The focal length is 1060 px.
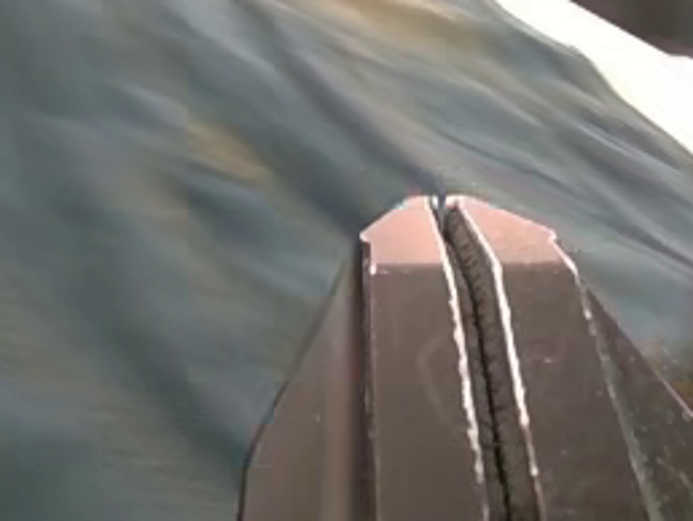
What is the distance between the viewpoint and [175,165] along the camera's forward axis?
236mm

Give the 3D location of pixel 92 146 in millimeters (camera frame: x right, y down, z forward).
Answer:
(-54, -24, 225)

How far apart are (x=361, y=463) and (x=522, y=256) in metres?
0.02

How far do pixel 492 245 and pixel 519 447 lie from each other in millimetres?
19

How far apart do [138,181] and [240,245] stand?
1.01 inches

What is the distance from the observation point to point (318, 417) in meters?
0.07

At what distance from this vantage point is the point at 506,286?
2.95 inches

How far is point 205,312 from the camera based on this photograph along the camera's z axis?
20.0 cm

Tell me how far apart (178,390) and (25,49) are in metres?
0.10

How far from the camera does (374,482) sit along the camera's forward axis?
6.2 centimetres

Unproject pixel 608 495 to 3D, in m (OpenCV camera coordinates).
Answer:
(0.015, 0.013, 0.062)

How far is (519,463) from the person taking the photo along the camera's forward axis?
64 mm

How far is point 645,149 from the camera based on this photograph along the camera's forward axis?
0.42 m

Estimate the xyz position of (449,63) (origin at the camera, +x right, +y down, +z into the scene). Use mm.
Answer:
(39, -75, 397)

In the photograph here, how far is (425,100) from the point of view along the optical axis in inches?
13.82

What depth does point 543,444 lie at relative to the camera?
0.06 metres
